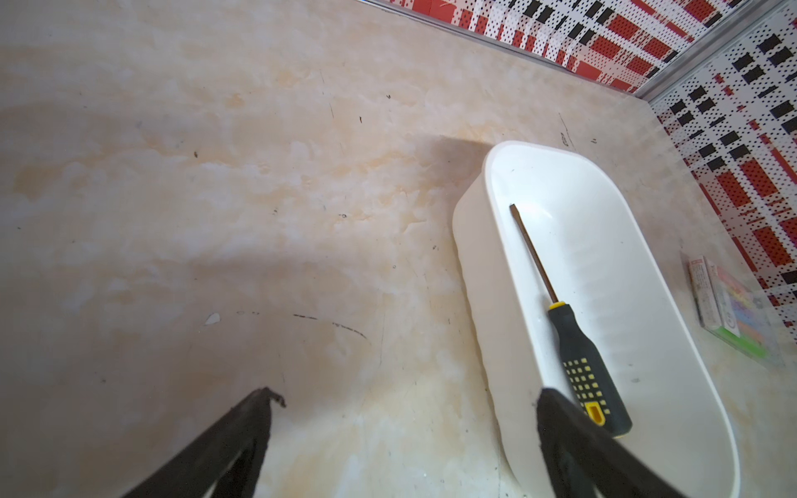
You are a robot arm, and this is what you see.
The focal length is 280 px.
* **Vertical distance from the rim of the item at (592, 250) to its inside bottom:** 63mm
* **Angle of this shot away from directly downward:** 32 degrees
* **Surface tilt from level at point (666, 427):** 87 degrees
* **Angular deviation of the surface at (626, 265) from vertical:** 6 degrees
